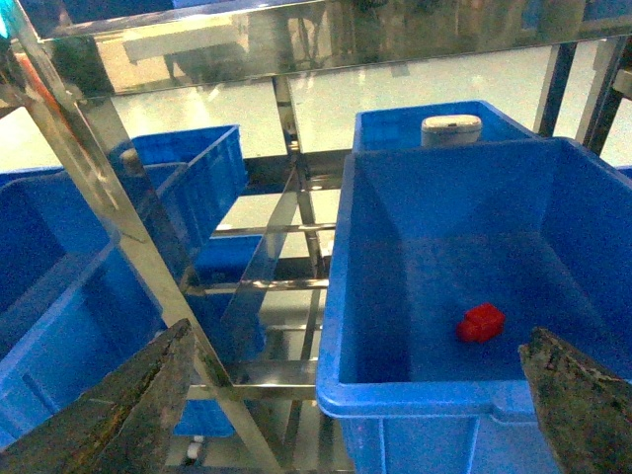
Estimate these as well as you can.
* **the red block_width:** 4.1 centimeters.
* **the blue bin near <391, 128> distance from lens:** 103.5 centimeters.
* **object length the red block:** 6.4 centimeters.
